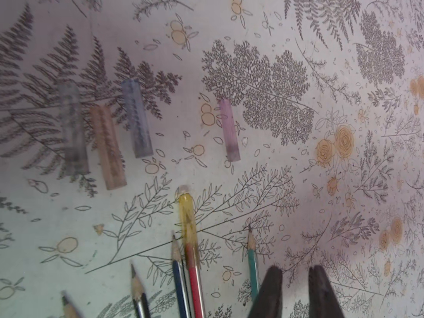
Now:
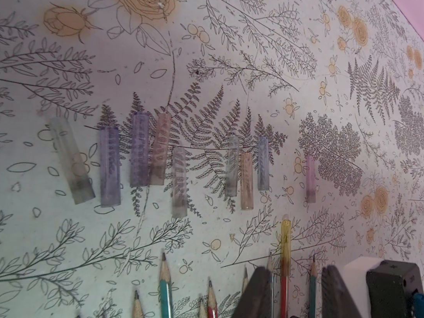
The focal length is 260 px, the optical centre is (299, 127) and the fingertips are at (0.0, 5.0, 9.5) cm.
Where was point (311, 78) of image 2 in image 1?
out of view
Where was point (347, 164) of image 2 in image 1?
[290, 104]
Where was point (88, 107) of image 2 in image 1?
out of view
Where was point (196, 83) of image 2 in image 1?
out of view
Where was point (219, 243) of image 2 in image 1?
[75, 241]
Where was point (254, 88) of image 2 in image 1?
[102, 7]
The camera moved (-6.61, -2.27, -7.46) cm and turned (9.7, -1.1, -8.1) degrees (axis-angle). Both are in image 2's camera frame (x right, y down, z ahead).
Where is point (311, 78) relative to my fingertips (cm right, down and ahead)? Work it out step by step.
In image 1: out of view, so can't triangulate
Estimated depth ≈ 30.5 cm
Right of the camera ≈ 1.5 cm
Down from the camera ≈ -5.4 cm
Offset = (right, down, depth) - fingertips = (1.5, -5.4, 30.5) - (0.0, 5.0, 9.5) = (1.5, -10.4, 21.0) cm
Between the fingers? no
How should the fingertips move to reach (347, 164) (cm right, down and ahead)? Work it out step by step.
In image 1: (290, 104)
Lens distortion: small
Without the rotation = (290, 104) rotated by (-9.7, 1.1, 8.1) degrees = (295, 147)
Parallax in x = 295 - 347 = -52 px
Pixels from centre = 295 - 299 = -4 px
Depth = (focal length · move right - pixels from centre · move ahead) / parallax = (260 · (-6.61) - (-4) · (-7.46)) / (-52) = (-1718.6 - 29.84) / (-52) = -1748.44 / (-52) = 33.6 cm
Right of the camera ≈ 6.3 cm
Down from the camera ≈ 4.5 cm
Offset = (right, down, depth) - fingertips = (6.3, 4.5, 33.6) - (0.0, 5.0, 9.5) = (6.3, -0.5, 24.1) cm
Between the fingers? no
